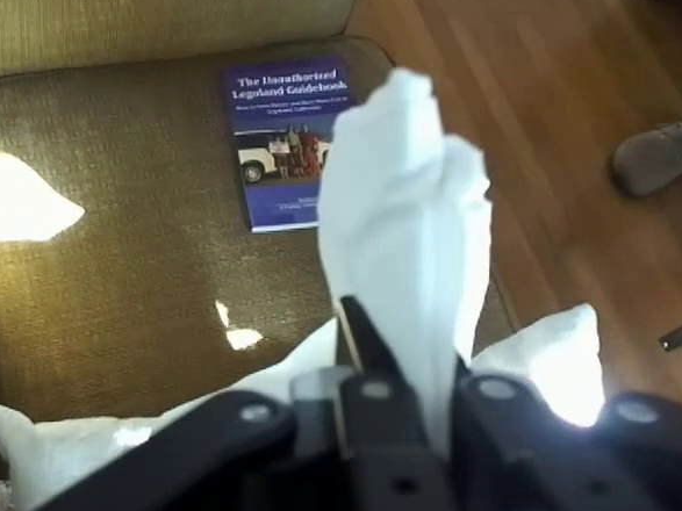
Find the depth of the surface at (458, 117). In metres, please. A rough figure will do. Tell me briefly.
Estimated at 1.7 meters.
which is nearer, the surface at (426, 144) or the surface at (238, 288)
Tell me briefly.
The surface at (426, 144) is in front.
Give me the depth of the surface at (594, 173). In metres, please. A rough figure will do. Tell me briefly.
Roughly 1.8 meters from the viewpoint.
